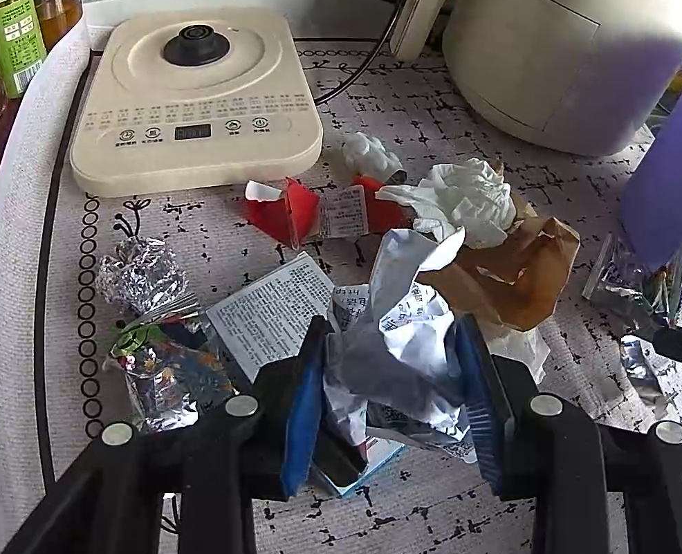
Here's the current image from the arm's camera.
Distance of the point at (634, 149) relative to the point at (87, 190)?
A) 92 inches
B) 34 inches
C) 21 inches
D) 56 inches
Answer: C) 21 inches
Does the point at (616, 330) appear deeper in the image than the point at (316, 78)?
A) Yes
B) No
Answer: B) No
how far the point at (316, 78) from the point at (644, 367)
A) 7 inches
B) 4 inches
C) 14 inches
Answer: C) 14 inches
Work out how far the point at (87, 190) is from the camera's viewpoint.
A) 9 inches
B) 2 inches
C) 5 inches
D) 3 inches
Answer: A) 9 inches
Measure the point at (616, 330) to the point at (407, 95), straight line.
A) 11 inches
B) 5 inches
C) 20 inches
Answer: A) 11 inches
